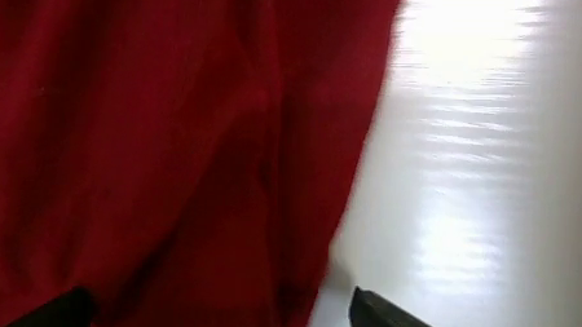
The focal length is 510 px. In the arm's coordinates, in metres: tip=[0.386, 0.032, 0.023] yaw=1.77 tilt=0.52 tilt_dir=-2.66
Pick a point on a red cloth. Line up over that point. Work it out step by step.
Red cloth: at (80, 122)
Spot straight below the gripper: (217, 300)
Error right in the image ≈ -0.030 m
Error up in the image ≈ 0.053 m
Image right, in the arm's axes = (cos(yaw), sin(yaw)) = (cos(1.77), sin(1.77)) = (-0.198, 0.980)
Image up, in the arm's axes = (-sin(yaw), cos(yaw)) = (-0.980, -0.198)
Move = error right × image right + error up × image up = -0.030 × (-0.198, 0.980) + 0.053 × (-0.980, -0.198) = (-0.046, -0.040) m
New position = tip + move = (0.386, 0.032) + (-0.046, -0.040) = (0.340, -0.008) m
Distance to move = √((-0.046)² + (-0.040)²) = 0.061 m
Lined up to begin with (within 0.02 m)? 0.061 ≥ 0.02, so no
